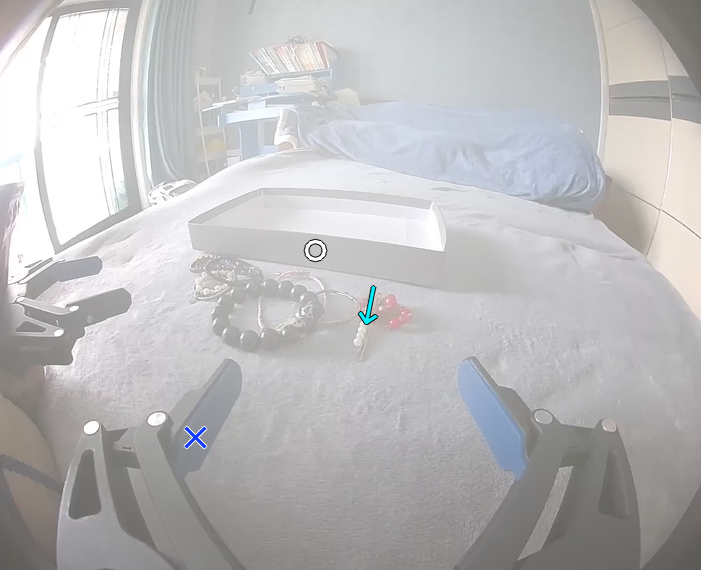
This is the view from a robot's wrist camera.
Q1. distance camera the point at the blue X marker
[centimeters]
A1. 6.4

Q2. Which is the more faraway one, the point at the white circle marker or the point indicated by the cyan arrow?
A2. point at the white circle marker

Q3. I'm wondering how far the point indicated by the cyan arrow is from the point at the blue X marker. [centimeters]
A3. 14.6

